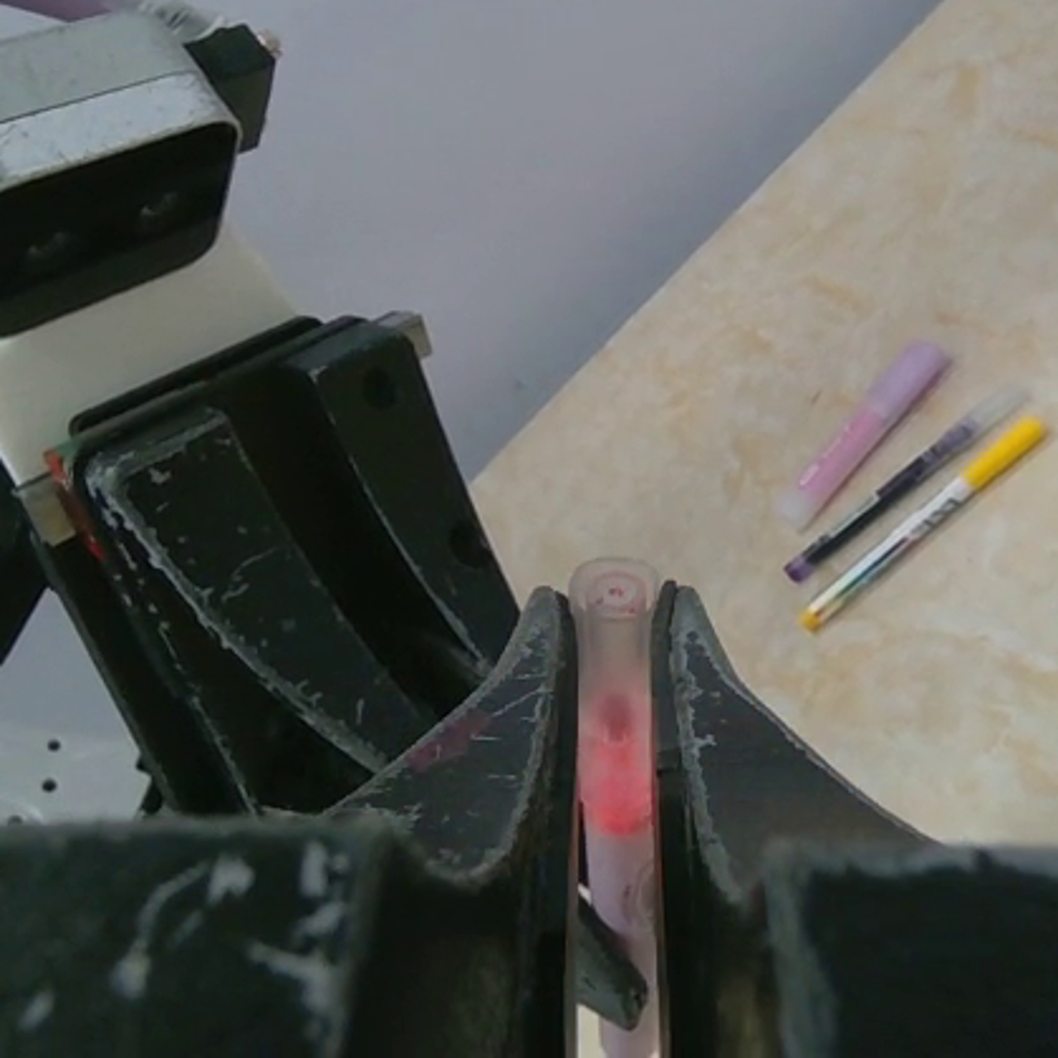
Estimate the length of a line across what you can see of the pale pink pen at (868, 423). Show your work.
Actual size ≈ 11.2 cm
Endpoints: (789, 512), (937, 346)
Apparent size = √((937 - 789)² + (512 - 346)²) = 222 px
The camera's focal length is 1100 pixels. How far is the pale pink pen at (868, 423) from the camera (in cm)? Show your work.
Depth = focal length × actual size / apparent size = 1100 × 11.2 / 222 = 55.5 cm
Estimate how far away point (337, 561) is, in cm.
20.4
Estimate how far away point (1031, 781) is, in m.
0.41
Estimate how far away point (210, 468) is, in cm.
17.6
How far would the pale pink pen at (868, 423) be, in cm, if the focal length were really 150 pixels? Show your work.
Depth = focal length × actual size / apparent size = 150 × 11.2 / 222 = 7.6 cm
